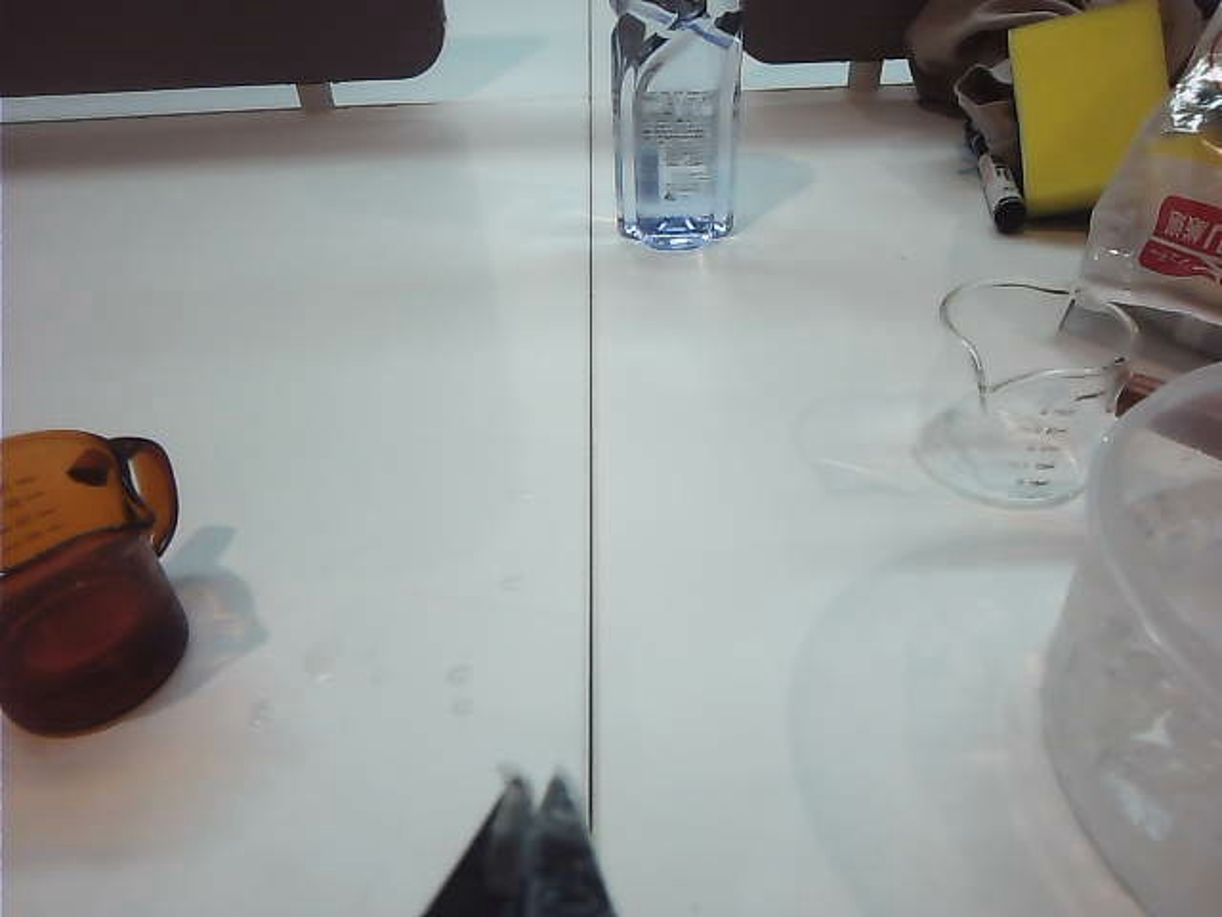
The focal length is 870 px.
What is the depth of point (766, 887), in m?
0.20
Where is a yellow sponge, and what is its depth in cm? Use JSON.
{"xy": [1089, 67], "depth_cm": 43.5}
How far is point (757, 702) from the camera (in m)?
0.23
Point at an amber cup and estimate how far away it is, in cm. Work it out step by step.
Position in the image: (90, 612)
Opposite edges: (93, 436), (93, 726)
Size in the image = 726 − 436 = 290 px
Actual size ≈ 7.8 cm
Depth = focal length × actual size ÷ size in the image = 870 × 7.8 ÷ 290 = 23.4 cm
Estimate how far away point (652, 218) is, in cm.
44.7
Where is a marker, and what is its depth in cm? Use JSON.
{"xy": [1003, 195], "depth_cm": 45.0}
